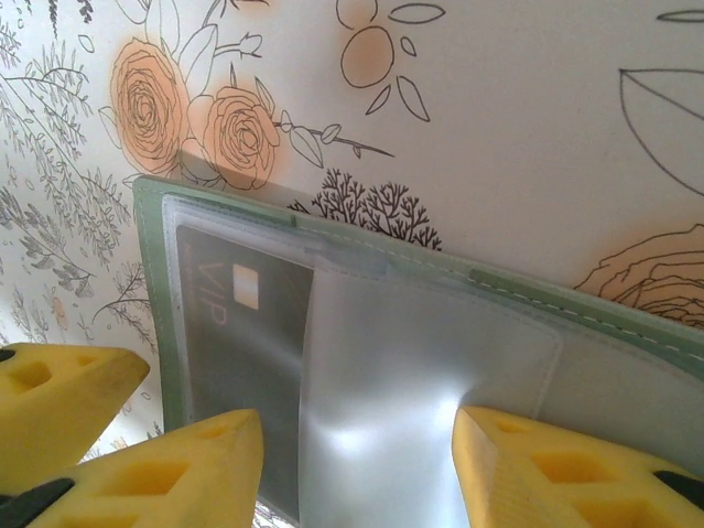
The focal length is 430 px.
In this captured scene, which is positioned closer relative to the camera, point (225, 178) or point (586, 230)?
point (586, 230)

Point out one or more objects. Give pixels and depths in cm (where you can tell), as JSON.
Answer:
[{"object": "open card holder", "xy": [154, 286], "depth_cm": 13.6}, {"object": "clear sleeve", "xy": [423, 363]}]

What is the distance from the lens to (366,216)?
9.6cm

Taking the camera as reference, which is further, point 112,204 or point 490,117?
point 112,204

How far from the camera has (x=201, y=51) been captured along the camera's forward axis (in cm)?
11.2

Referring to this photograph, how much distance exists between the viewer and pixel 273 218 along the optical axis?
103 millimetres

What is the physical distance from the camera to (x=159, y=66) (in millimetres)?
123

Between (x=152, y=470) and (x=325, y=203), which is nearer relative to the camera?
(x=152, y=470)

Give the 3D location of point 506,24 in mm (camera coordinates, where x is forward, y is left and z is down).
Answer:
(70, -26, -40)

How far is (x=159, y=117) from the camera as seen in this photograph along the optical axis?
12.9 cm

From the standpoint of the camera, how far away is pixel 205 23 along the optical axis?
108 millimetres

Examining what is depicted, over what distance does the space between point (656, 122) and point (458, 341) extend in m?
0.050

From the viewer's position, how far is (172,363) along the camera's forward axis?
5.73 inches

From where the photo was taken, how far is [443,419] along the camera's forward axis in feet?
0.313

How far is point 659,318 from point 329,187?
6.9 cm

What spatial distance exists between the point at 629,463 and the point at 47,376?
0.502 ft

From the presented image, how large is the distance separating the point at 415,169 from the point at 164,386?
0.398ft

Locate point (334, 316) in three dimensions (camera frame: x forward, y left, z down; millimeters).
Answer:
(98, 4, 12)
